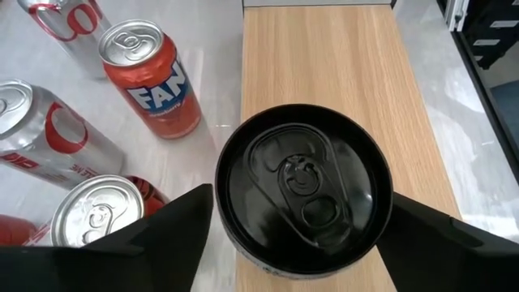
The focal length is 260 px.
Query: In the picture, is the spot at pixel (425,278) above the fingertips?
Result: no
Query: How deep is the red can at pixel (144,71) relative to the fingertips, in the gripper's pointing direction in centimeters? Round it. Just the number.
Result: 13
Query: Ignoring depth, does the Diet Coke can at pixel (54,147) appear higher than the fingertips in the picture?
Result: yes
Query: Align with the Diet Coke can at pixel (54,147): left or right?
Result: left
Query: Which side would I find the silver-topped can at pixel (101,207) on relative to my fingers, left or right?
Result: left
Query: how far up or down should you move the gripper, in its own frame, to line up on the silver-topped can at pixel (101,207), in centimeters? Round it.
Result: down by 3
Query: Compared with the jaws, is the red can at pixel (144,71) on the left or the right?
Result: left
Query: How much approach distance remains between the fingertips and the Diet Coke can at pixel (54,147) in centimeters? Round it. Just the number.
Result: 10
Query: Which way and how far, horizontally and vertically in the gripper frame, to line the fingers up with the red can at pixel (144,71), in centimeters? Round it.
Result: left by 11 / up by 4
